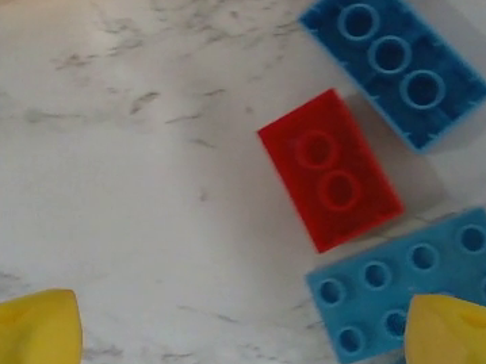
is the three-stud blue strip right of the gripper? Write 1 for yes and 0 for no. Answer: 1
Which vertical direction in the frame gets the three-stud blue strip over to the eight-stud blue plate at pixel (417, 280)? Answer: Down.
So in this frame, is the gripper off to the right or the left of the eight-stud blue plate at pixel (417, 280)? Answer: Left.
